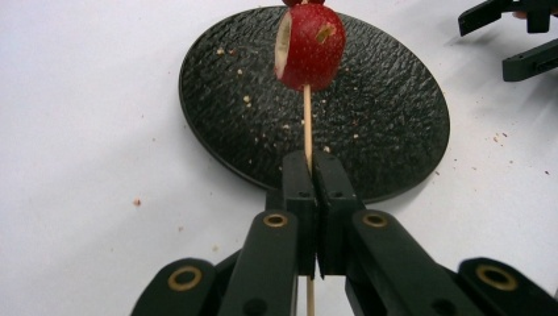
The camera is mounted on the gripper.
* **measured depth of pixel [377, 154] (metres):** 0.20
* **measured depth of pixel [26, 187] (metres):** 0.17
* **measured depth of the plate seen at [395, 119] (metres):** 0.23
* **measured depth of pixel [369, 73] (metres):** 0.25
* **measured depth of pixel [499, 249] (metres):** 0.19
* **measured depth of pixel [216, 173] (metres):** 0.19
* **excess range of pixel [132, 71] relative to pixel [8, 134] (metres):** 0.05
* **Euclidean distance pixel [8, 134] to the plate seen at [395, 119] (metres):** 0.27
